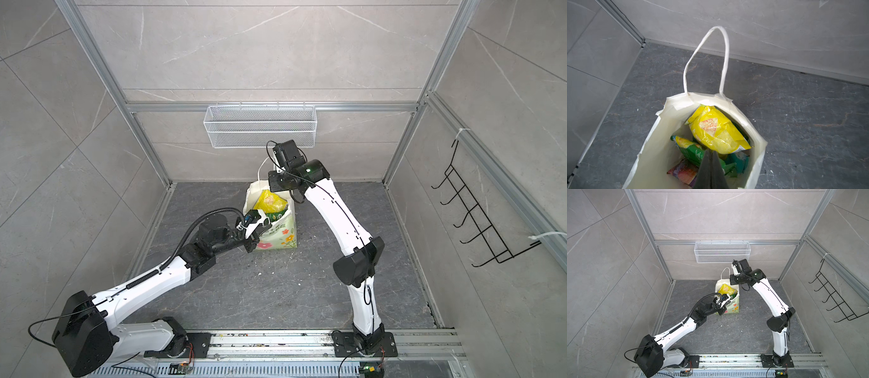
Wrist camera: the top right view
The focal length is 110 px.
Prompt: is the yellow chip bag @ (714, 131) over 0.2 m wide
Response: Nope.

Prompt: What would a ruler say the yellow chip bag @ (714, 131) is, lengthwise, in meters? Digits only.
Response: 0.122

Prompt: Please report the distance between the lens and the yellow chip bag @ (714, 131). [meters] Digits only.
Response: 0.218

